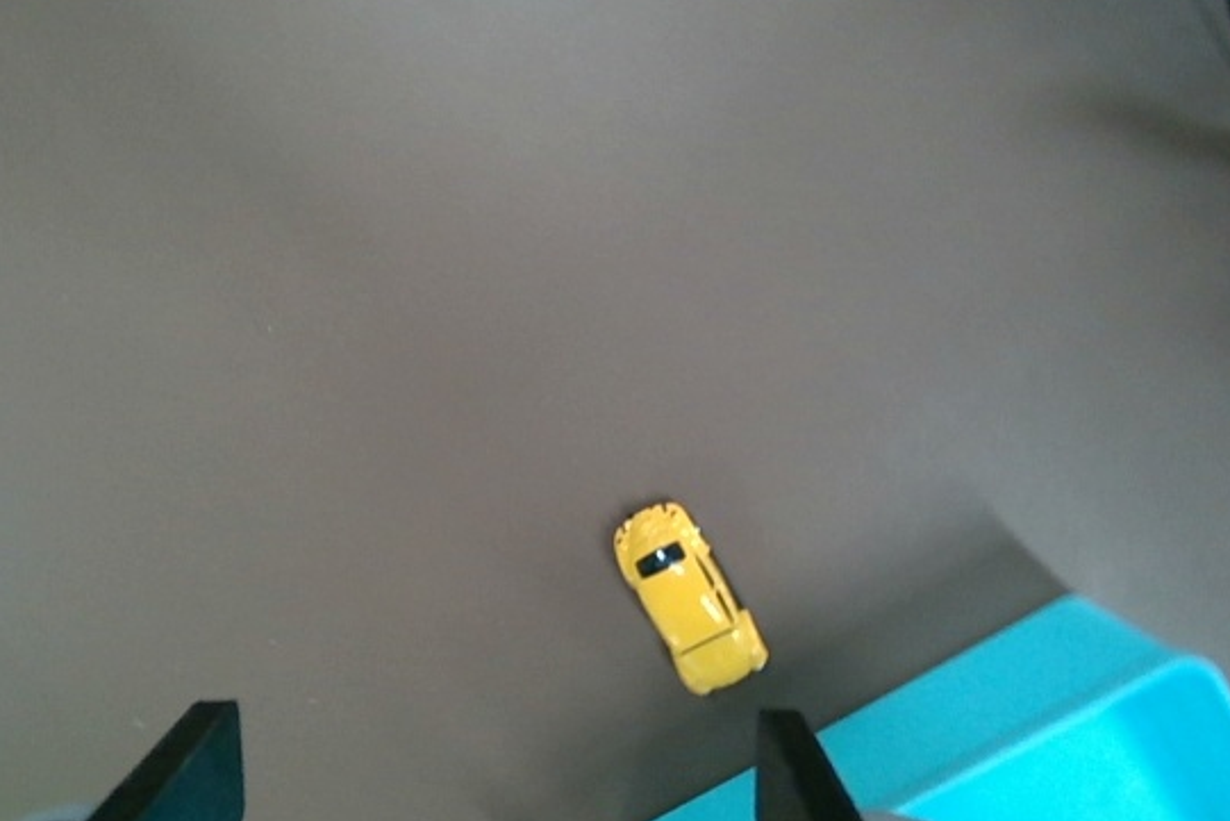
**How wide is the yellow beetle car from the gripper's point of view?**
41 millimetres

**Estimate the physical length of the yellow beetle car from the picture.**
103 millimetres

